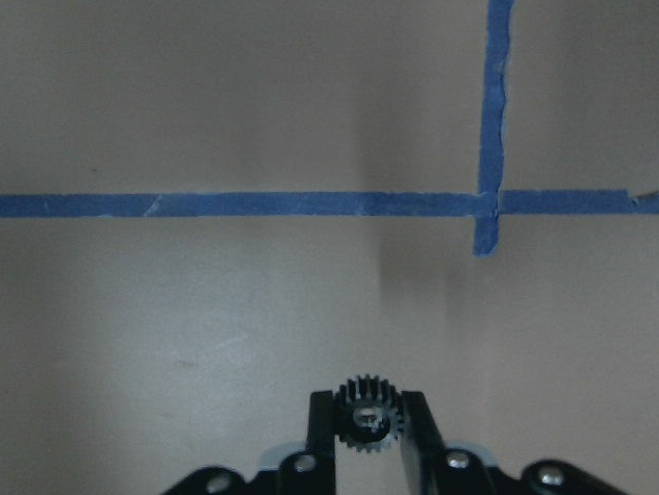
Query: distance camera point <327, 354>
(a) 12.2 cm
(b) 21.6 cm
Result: b
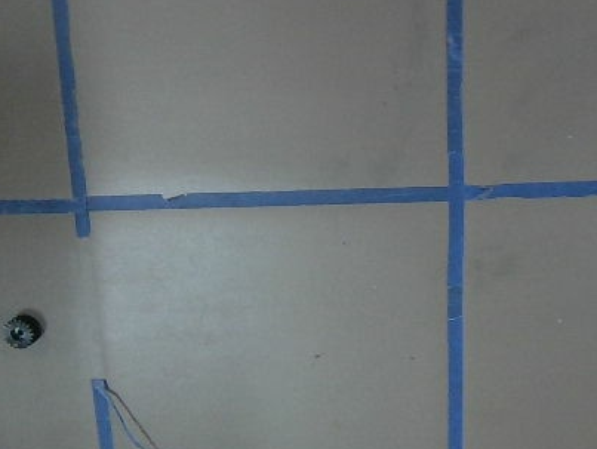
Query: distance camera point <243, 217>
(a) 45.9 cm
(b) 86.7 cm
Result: a
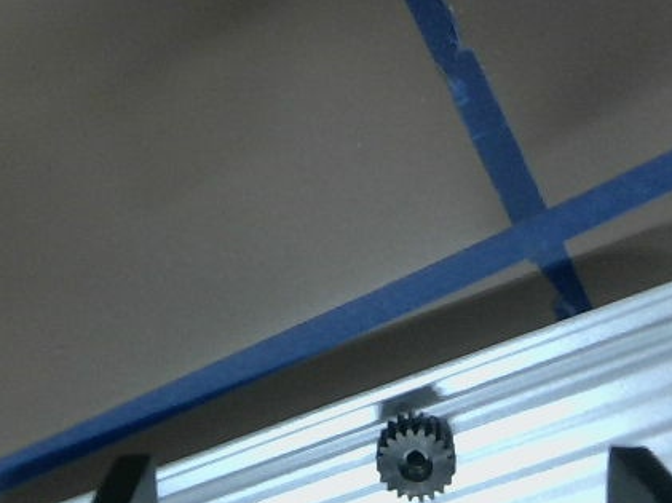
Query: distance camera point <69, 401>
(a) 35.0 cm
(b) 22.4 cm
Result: b
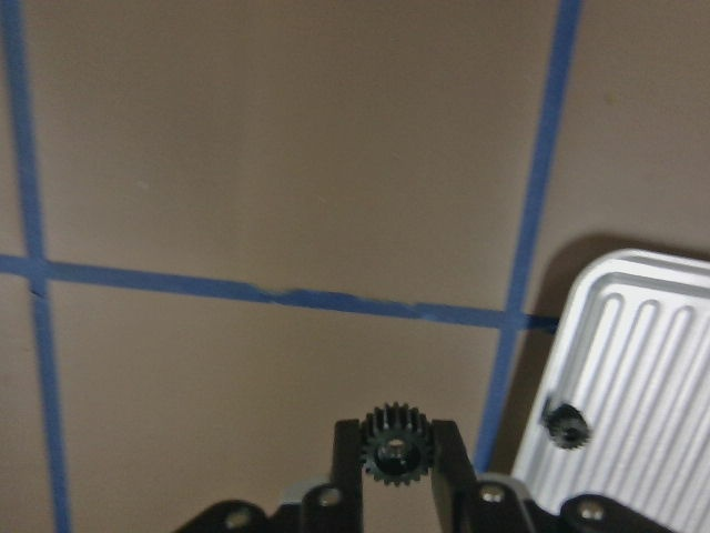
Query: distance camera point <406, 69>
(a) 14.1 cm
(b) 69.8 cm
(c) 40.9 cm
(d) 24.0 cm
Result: d
